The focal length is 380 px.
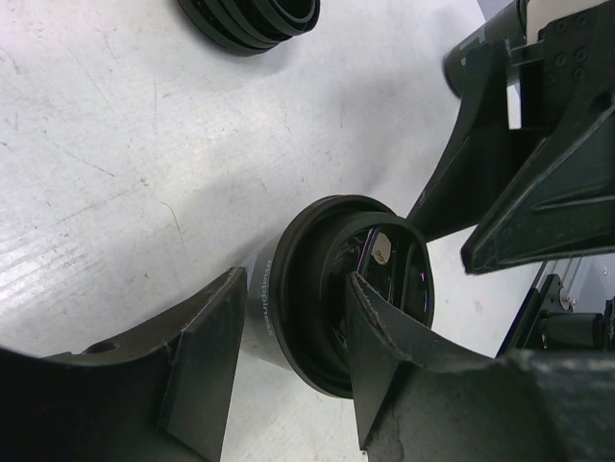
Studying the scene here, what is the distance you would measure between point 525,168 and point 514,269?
0.349m

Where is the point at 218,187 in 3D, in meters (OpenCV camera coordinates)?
(-0.056, -0.031, 0.244)

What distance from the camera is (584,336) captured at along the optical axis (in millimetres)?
418

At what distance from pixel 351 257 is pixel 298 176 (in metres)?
0.142

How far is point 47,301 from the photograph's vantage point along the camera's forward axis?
0.589ft

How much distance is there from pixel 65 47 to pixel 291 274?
7.08 inches

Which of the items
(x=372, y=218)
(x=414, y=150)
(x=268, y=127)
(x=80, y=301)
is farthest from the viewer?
(x=414, y=150)

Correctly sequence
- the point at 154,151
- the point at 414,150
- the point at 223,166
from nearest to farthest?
the point at 154,151 → the point at 223,166 → the point at 414,150

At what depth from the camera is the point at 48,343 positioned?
0.177 meters

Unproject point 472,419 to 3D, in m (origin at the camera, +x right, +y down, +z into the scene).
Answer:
(0.018, 0.020, 0.041)

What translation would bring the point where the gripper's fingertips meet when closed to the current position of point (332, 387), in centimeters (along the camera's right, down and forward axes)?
(1.6, 4.4, 0.1)

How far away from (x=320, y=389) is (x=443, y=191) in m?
0.126

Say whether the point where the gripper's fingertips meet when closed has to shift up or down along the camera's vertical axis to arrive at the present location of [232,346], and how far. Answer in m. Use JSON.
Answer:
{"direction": "down", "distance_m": 0.020}

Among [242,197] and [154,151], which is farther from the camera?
[242,197]

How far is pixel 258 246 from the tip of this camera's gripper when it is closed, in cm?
10.8

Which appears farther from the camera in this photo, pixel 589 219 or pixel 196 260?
pixel 196 260

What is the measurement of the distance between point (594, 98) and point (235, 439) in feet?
0.806

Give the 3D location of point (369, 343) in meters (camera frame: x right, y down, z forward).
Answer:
(0.015, 0.025, 0.087)

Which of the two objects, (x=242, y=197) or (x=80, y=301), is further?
(x=242, y=197)

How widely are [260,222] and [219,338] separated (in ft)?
0.508

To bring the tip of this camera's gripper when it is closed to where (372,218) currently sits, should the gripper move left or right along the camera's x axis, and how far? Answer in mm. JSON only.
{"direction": "right", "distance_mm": 33}

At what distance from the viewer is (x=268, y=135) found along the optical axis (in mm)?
275

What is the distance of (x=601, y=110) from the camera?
14.9 centimetres

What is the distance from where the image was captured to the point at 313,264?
0.148 metres

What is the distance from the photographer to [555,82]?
186mm

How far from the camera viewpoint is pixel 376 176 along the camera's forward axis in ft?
1.108

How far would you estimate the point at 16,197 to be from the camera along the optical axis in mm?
179
